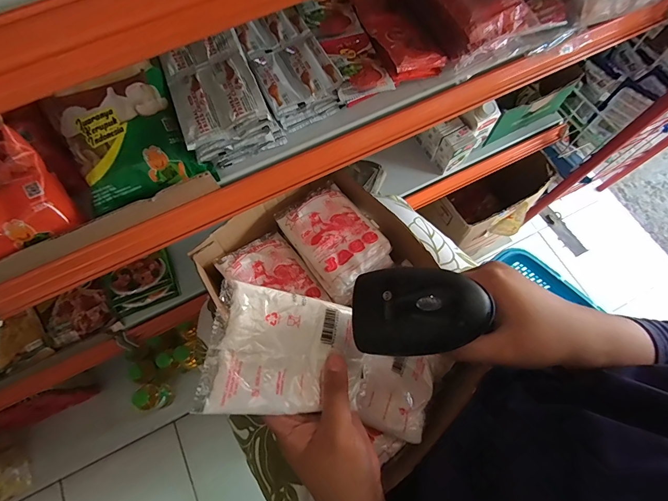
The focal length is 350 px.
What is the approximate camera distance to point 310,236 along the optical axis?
0.41 meters

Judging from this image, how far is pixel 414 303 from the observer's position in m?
0.23

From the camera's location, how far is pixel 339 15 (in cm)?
39.0

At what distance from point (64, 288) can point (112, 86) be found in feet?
0.70

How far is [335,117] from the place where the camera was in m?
0.38

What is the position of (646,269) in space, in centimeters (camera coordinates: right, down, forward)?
(96.1, 5.7, 107.3)

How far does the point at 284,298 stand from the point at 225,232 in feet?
0.55

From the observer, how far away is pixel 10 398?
1.880 feet

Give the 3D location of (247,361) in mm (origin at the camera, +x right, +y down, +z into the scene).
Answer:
(-62, 80, 254)

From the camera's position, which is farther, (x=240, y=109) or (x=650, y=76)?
(x=650, y=76)

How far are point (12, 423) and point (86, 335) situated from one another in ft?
1.54

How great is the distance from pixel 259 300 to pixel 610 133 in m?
0.83

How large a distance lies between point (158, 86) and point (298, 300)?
0.24 meters

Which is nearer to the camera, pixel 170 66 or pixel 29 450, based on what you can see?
pixel 170 66

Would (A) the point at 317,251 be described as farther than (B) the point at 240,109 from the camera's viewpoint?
Yes

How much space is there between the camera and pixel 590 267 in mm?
1085

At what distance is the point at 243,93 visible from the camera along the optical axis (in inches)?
12.17

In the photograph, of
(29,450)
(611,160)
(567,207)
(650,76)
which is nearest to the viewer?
(650,76)

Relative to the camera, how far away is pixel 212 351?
0.25 meters

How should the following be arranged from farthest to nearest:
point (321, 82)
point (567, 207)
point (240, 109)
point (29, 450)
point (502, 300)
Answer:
point (567, 207), point (29, 450), point (321, 82), point (240, 109), point (502, 300)

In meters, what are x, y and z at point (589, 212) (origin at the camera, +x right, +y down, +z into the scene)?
(0.824, -0.122, 1.122)

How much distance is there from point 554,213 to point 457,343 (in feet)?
3.61

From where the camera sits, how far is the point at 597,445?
19.4 cm
